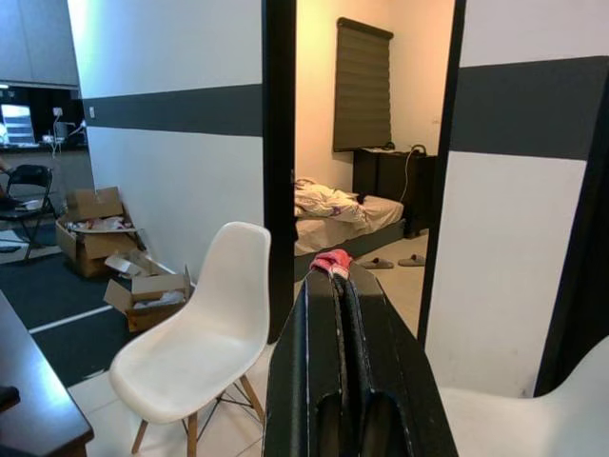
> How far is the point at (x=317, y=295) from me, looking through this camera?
About 8.3 cm from the camera.
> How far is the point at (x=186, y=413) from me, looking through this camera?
About 87.3 cm from the camera.
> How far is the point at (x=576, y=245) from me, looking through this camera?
About 87.1 cm from the camera.
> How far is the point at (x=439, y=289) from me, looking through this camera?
About 113.0 cm from the camera.
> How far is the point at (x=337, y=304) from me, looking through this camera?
About 8.4 cm from the camera.
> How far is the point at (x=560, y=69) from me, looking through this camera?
About 80.5 cm from the camera.
